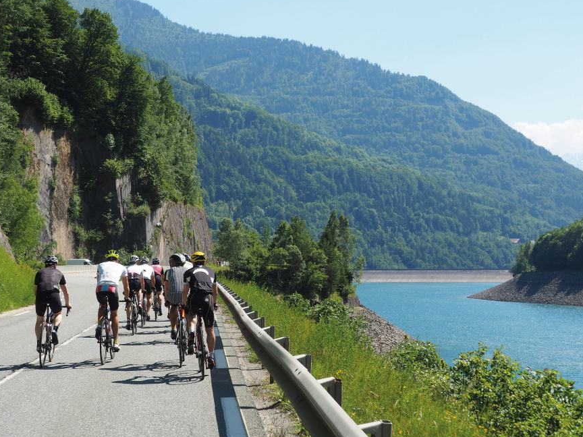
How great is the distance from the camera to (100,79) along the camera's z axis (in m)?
68.4

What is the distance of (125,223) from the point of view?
70999mm

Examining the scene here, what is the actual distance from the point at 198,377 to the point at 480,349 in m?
11.6

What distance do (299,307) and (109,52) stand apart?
5359cm

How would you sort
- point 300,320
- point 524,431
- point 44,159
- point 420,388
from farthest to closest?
point 44,159, point 300,320, point 524,431, point 420,388

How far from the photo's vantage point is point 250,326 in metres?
10.8

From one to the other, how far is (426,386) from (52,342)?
6458 millimetres

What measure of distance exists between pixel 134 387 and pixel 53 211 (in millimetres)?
55975

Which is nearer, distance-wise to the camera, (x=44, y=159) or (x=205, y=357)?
(x=205, y=357)

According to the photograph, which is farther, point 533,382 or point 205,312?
point 533,382

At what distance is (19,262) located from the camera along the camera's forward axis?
37.6 m

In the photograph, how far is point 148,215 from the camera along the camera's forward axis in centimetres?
7319

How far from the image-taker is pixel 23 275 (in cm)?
2889

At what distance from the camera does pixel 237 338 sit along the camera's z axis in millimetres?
15436

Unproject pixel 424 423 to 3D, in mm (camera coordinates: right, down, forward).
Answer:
(1258, 1940, 6062)

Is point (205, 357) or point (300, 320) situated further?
point (300, 320)

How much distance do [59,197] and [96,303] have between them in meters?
37.9

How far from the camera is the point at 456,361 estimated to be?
17.0 meters

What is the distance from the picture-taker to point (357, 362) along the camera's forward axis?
31.4 feet

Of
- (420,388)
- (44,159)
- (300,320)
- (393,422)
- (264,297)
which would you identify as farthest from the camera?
(44,159)

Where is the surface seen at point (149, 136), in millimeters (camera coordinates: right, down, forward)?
(-16695, -9633, 74843)

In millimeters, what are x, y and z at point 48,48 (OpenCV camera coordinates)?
(-23888, -16728, 62370)

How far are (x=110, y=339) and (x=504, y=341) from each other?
57.9 meters
